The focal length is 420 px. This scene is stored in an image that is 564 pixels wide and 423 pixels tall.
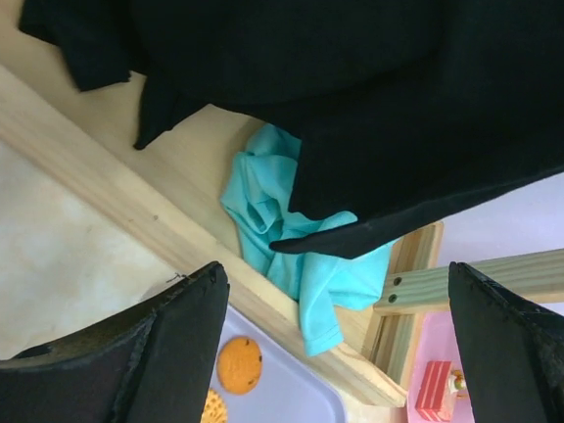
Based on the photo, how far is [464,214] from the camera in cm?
52.0

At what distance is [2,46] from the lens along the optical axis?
29.5cm

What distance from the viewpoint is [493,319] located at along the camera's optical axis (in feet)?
0.333

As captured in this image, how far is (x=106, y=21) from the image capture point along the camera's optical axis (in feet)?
1.029

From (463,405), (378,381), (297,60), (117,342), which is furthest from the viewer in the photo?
(463,405)

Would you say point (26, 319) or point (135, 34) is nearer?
point (26, 319)

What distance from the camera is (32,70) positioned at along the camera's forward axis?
0.302 metres

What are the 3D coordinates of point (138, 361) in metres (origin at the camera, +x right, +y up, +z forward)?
(-0.027, -0.029, 0.084)

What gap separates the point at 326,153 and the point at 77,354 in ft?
0.662

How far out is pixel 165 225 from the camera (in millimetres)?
284

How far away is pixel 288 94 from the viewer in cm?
24.7

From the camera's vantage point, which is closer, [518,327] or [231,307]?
[518,327]

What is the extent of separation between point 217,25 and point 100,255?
17.2 cm

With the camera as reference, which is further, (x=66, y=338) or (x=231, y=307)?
(x=231, y=307)

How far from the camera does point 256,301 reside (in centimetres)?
32.4

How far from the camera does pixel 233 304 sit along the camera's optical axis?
1.124ft

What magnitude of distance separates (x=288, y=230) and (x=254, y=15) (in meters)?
0.184

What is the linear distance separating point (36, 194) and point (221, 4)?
169 mm

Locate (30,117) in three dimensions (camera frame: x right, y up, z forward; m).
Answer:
(-0.137, 0.052, 0.252)

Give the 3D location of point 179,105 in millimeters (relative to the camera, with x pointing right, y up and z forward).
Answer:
(-80, 84, 350)

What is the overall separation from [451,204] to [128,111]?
10.11 inches

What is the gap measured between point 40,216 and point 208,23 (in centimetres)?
16.2

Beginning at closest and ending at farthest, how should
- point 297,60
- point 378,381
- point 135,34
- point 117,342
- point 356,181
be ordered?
point 117,342 < point 297,60 < point 356,181 < point 135,34 < point 378,381
